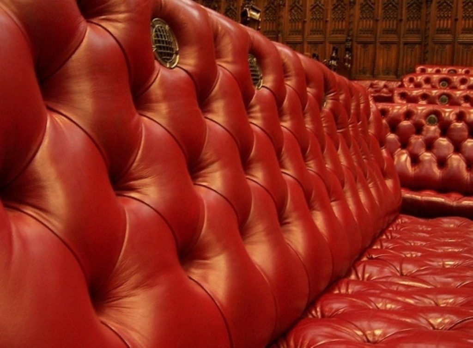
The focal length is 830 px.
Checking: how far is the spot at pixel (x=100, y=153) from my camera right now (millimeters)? About 1519mm.
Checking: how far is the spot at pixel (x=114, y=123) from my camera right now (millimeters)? About 1529mm.
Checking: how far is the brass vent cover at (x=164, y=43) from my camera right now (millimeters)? About 1589mm.
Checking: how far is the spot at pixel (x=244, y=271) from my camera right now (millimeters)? About 1595mm.
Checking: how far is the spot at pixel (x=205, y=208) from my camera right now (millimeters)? About 1584mm.
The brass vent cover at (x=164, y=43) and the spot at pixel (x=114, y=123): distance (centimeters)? About 18.8cm.
